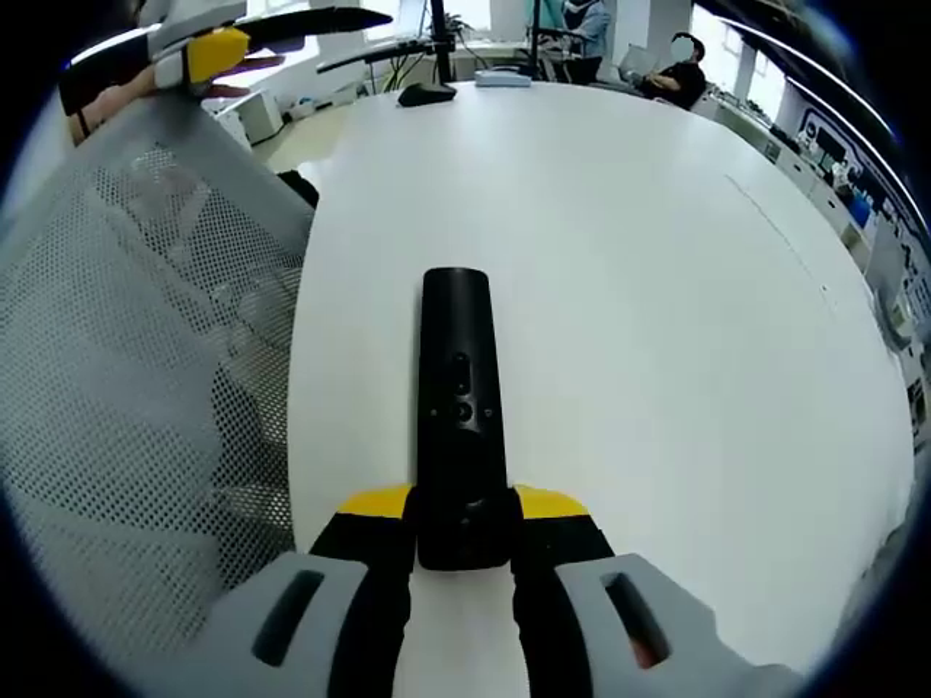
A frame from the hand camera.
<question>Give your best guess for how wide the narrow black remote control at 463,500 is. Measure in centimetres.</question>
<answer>3.6</answer>
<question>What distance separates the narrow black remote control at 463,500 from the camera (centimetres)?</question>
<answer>11.1</answer>
